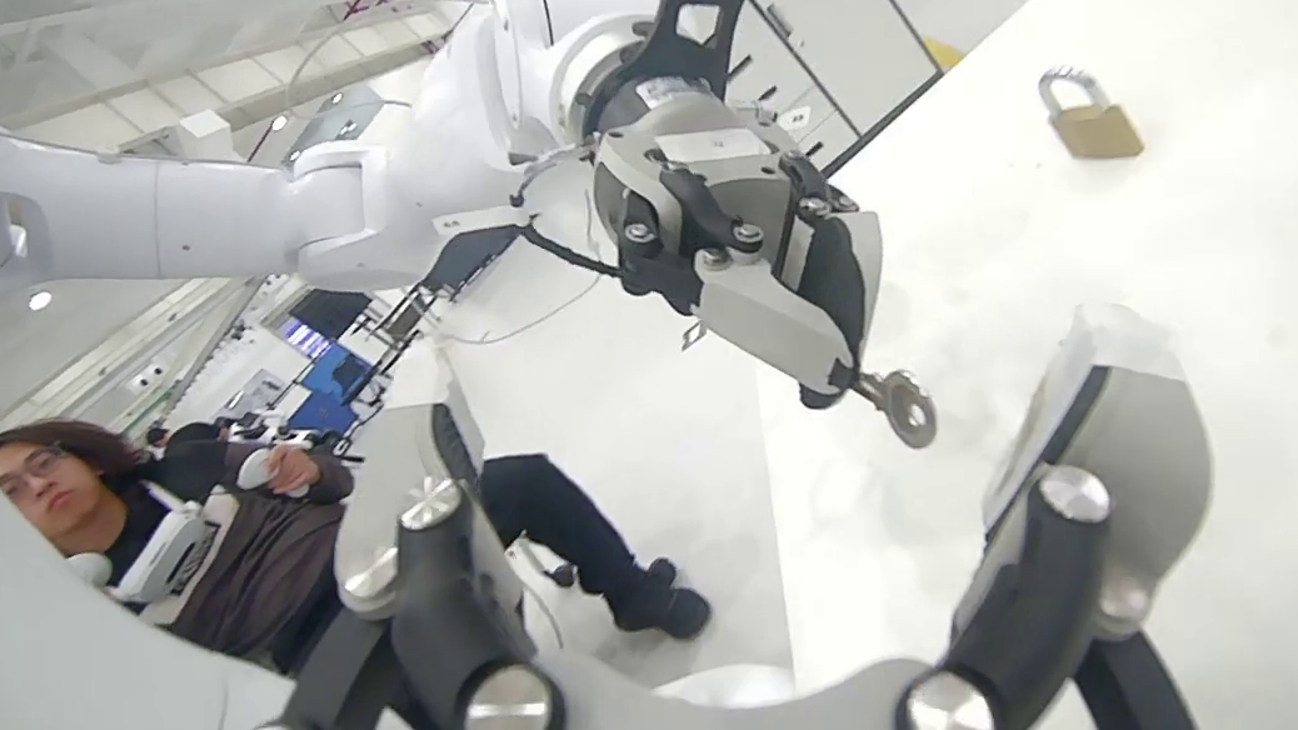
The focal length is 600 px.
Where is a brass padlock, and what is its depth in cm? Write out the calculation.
Location: (1092, 118)
Endpoints: (1058, 136), (1110, 100)
Size in the image = √((1110 - 1058)² + (136 - 100)²) = 63 px
True size ≈ 3.4 cm
Distance = focal length × true size / size in the image = 600 × 3.4 / 63 = 32.4 cm
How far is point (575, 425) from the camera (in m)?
2.610
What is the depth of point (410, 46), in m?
5.756
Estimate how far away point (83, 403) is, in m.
3.982
